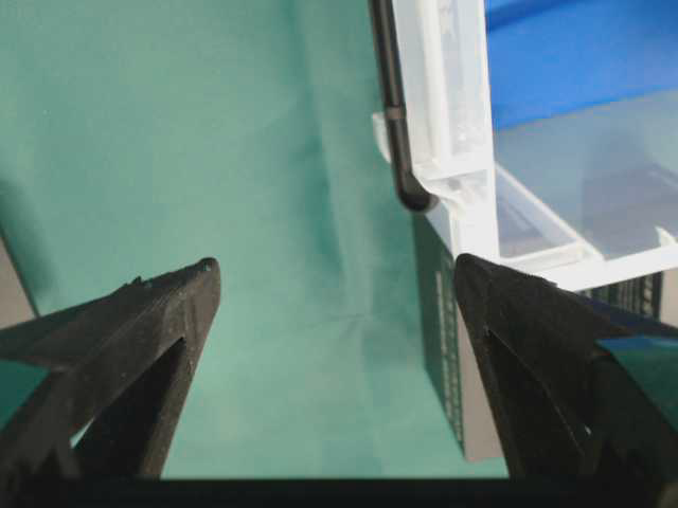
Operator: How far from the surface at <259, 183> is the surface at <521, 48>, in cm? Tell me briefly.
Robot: That's roughly 16.2 cm.
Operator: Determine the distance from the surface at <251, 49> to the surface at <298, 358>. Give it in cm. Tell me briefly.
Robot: Around 20.3 cm.
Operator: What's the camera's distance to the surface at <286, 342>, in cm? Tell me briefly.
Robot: Looks like 44.3 cm.
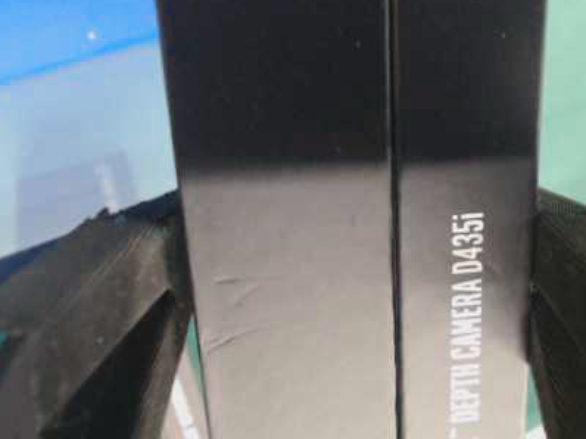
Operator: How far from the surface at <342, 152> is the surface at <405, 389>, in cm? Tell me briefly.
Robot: That's roughly 4.2 cm.
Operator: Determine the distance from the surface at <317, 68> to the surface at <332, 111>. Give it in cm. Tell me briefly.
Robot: Around 0.7 cm.
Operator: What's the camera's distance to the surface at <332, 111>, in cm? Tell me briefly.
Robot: Looks like 13.2 cm.
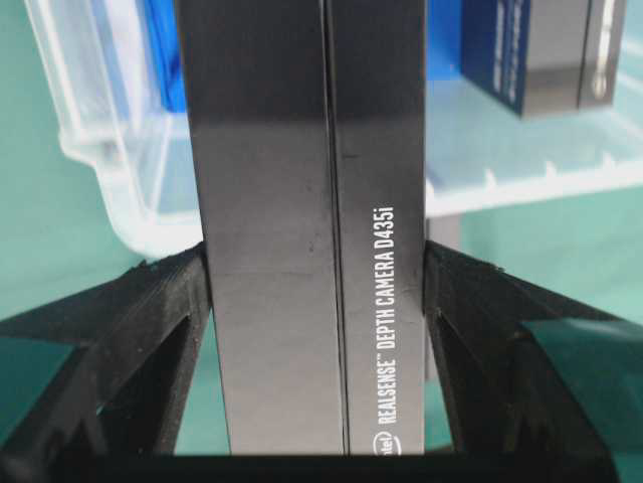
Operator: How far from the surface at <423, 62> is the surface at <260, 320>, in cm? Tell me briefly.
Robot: That's roughly 7.5 cm.
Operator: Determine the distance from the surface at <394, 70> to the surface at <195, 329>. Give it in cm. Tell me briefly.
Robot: Around 7.8 cm.
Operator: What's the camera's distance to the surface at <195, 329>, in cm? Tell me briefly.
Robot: Looks like 15.8 cm.
